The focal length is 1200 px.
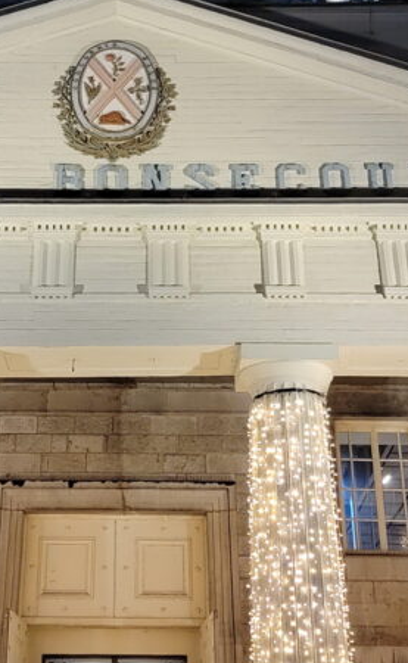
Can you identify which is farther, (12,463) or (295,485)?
(12,463)

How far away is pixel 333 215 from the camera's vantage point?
1304 cm

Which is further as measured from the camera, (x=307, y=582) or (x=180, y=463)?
(x=180, y=463)

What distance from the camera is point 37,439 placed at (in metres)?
15.1

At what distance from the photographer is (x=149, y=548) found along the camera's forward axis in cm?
1537

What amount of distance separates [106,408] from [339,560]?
439 centimetres

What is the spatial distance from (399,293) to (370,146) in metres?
1.93

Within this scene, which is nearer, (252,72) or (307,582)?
(307,582)

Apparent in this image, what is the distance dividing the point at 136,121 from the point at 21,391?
3973mm

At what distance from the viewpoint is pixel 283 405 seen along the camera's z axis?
12.4 metres

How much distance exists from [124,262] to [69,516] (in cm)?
395

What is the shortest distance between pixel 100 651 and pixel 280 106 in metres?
7.01

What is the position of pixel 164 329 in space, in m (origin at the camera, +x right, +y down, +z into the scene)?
(-0.42, -0.03, 12.64)

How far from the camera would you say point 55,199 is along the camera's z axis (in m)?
12.8

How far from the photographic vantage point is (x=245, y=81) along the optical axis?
1388 cm

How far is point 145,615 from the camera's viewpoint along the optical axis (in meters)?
15.0

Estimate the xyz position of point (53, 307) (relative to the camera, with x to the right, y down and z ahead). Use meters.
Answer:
(-1.59, -0.26, 12.68)

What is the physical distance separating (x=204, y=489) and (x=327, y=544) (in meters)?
3.32

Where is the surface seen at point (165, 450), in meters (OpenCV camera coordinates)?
(-0.48, 1.48, 15.17)

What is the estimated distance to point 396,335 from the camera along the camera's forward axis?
12706 mm

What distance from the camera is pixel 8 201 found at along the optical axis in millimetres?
12709
